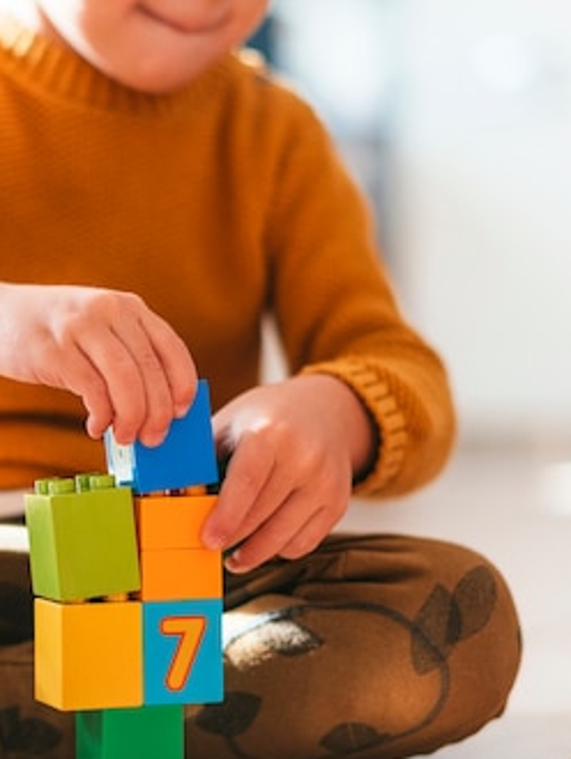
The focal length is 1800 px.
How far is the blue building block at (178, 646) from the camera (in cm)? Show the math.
Endpoints: (183, 600), (183, 705)
Real size ≈ 4.1 cm
Size in the image = 705 - 600 = 105 px
Distance from the camera = focal length × real size / size in the image = 1800 × 4.1 / 105 = 70.3 cm
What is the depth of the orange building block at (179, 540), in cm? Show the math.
Endpoints: (179, 494), (179, 600)
Real size ≈ 4.1 cm
Size in the image = 600 - 494 = 106 px
Distance from the camera = focal length × real size / size in the image = 1800 × 4.1 / 106 = 69.6 cm
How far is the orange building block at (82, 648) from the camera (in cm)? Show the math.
Endpoints: (88, 603), (88, 710)
Real size ≈ 4.2 cm
Size in the image = 710 - 603 = 107 px
Distance from the camera = focal length × real size / size in the image = 1800 × 4.2 / 107 = 70.7 cm
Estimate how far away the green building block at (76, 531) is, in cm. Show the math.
Endpoints: (84, 474), (84, 602)
Real size ≈ 4.9 cm
Size in the image = 602 - 474 = 128 px
Distance from the camera = focal length × real size / size in the image = 1800 × 4.9 / 128 = 68.9 cm
